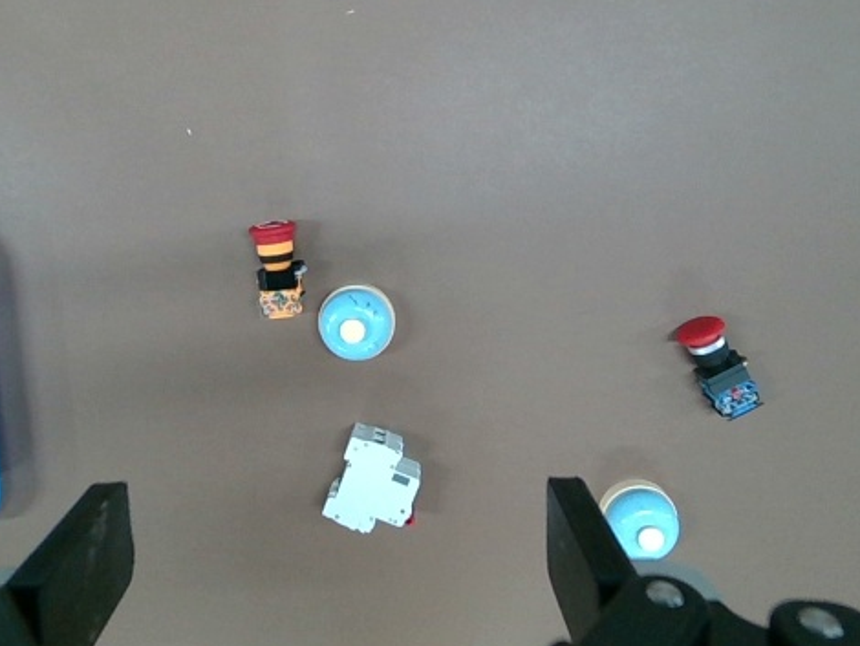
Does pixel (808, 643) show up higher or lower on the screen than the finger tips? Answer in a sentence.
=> In the picture, pixel (808, 643) appears lower than the finger tips.
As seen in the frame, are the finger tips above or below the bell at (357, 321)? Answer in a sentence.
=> In the frame, the finger tips are below the bell at (357, 321).
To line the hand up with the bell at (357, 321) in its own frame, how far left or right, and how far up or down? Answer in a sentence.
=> The gripper should go 0.3 inches to the left and 2.2 inches down.
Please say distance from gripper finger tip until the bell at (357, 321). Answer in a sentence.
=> From the end effector fingertips to the bell at (357, 321) it is 16.1 inches.
